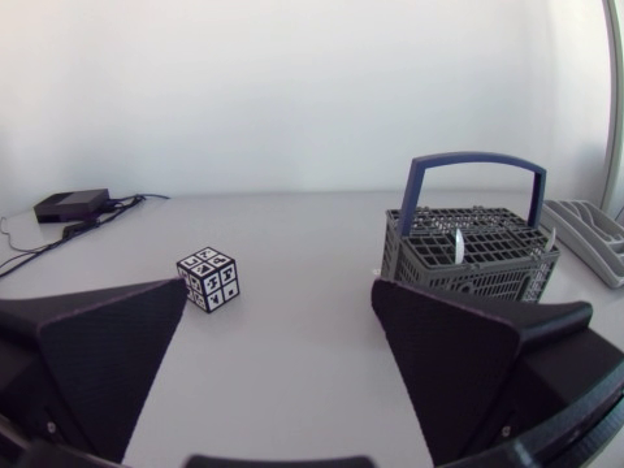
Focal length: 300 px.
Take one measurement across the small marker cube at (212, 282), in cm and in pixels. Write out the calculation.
Physical span ~ 7.8 cm
Edge pixels: (198, 253), (223, 303)
Span in the image = sqrt((223 - 198)**2 + (303 - 253)**2) = 56 px
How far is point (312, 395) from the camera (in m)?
0.256
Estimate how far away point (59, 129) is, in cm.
74.3
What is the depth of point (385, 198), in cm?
74.7
